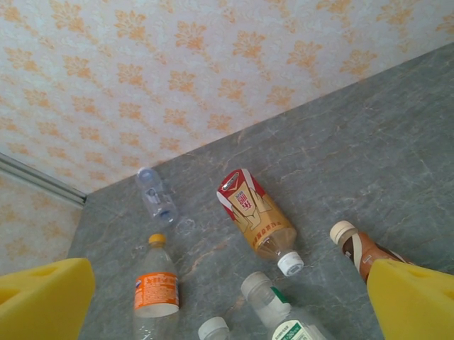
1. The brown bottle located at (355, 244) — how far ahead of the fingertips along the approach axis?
Only counting the approach direction, the brown bottle located at (355, 244) is forward of the fingertip plane by 18.6 centimeters.
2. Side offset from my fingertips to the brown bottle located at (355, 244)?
To line the gripper up with the brown bottle located at (355, 244), it needs to move 14.9 centimeters right.
